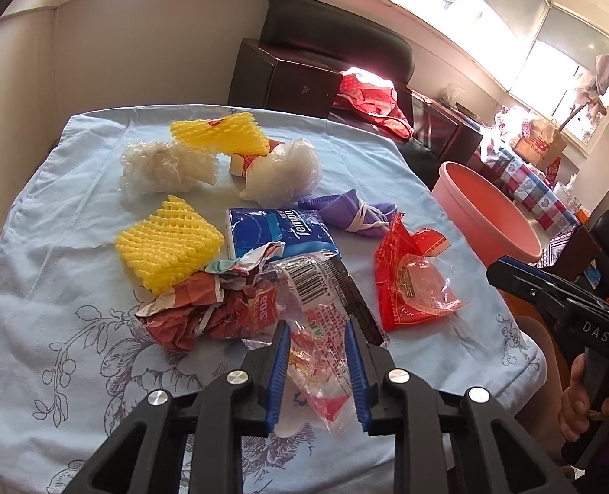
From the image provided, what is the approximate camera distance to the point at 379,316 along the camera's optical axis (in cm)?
18.9

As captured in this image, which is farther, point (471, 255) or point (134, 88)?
point (134, 88)

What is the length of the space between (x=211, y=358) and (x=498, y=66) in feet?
8.53

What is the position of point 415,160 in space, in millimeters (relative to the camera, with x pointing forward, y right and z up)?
(881, 399, 322)

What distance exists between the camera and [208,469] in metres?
0.04

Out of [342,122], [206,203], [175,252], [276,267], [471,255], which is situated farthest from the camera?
[342,122]

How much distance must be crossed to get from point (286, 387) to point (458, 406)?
0.321 ft

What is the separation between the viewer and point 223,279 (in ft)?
0.46

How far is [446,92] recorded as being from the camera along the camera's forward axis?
5.062ft

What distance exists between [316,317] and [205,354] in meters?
0.07

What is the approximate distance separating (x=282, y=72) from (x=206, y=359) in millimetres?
626

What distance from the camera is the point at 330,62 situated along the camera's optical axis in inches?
37.09

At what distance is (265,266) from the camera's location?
0.485 ft

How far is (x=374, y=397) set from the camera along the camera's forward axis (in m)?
0.07

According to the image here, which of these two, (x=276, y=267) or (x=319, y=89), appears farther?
(x=319, y=89)

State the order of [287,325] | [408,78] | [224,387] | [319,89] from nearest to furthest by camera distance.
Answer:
[224,387] → [287,325] → [319,89] → [408,78]

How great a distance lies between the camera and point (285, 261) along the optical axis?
153 mm

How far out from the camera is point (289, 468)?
0.299ft

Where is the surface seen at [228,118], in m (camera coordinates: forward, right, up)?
(0.182, -0.059, 0.098)

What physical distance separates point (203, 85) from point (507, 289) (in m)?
1.38

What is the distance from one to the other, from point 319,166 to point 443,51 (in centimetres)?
181.5

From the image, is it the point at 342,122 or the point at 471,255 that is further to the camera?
the point at 342,122

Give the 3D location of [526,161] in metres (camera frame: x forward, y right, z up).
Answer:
(1.299, 1.517, 0.627)
